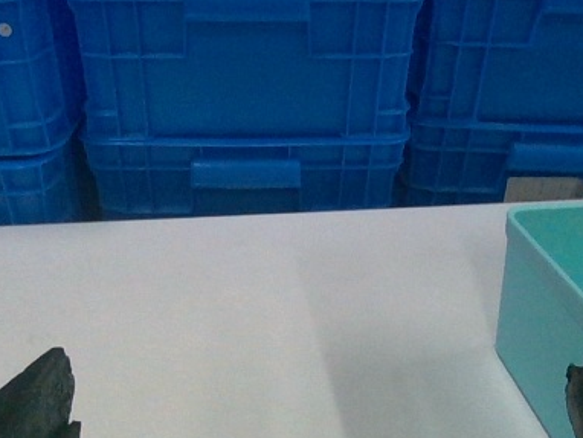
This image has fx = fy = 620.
Is the tool tip left of the blue box at pixel column 531, row 310? (Y/N)
Y

What is the depth gap between the gripper fingertips and the blue box at pixel column 531, row 310, along the approach direction only? A rough figure will do. Say it as you would aloud.
twenty centimetres

